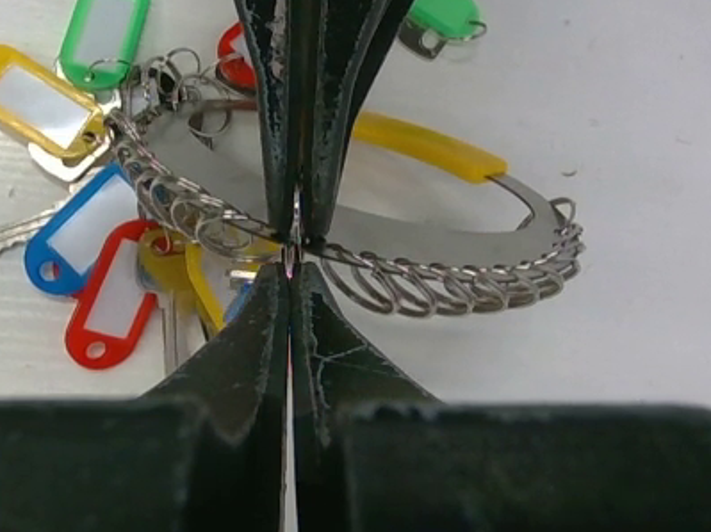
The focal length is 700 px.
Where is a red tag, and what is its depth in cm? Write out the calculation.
Location: (100, 337)
Edges: (90, 281), (153, 311)
Apparent size = √((153 - 90)² + (311 - 281)²) = 70 px
Physical size ≈ 2.1 cm
Distance = focal length · physical size / apparent size = 700 · 2.1 / 70 = 21.0 cm
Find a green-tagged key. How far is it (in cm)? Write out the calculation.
Location: (100, 41)
Edges: (71, 16), (137, 38)
Apparent size = √((137 - 71)² + (38 - 16)²) = 70 px
Physical size ≈ 2.2 cm
Distance = focal length · physical size / apparent size = 700 · 2.2 / 70 = 22.0 cm
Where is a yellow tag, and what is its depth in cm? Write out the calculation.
Location: (6, 86)
Edges: (14, 130), (51, 71)
Apparent size = √((51 - 14)² + (130 - 71)²) = 70 px
Physical size ≈ 2.2 cm
Distance = focal length · physical size / apparent size = 700 · 2.2 / 70 = 22.0 cm
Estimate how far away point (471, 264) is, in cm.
16.4
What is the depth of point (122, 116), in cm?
20.7
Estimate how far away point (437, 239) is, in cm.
16.7
